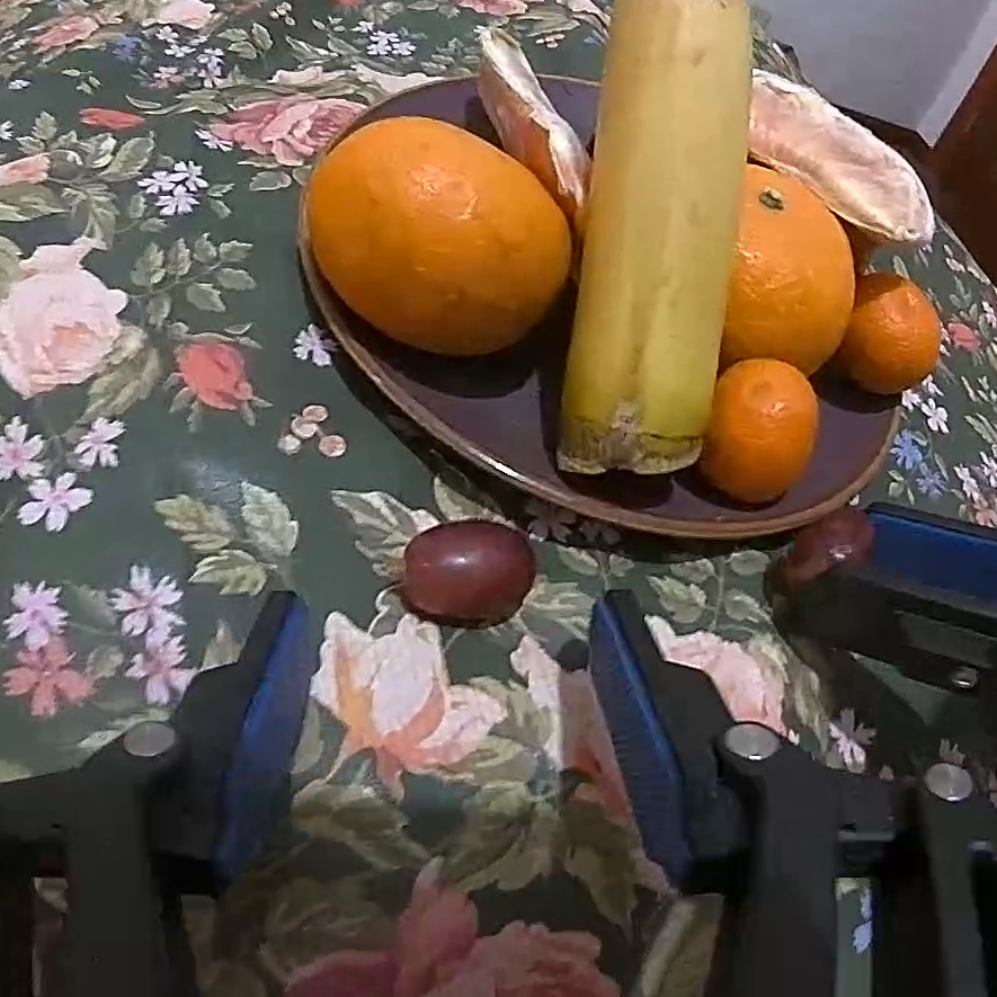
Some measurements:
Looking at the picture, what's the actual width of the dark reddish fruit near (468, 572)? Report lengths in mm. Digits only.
25
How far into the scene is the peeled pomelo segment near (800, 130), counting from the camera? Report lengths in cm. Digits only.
17.7
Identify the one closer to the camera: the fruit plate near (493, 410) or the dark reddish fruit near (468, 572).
dark reddish fruit
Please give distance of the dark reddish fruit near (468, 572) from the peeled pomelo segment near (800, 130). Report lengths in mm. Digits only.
163
